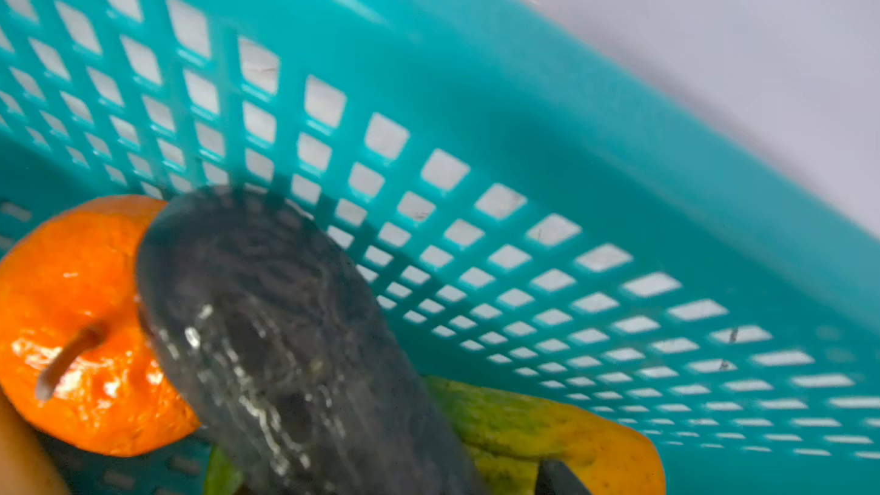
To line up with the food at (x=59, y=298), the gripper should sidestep left.
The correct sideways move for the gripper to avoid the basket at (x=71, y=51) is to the right.
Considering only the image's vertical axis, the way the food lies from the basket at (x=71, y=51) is down.
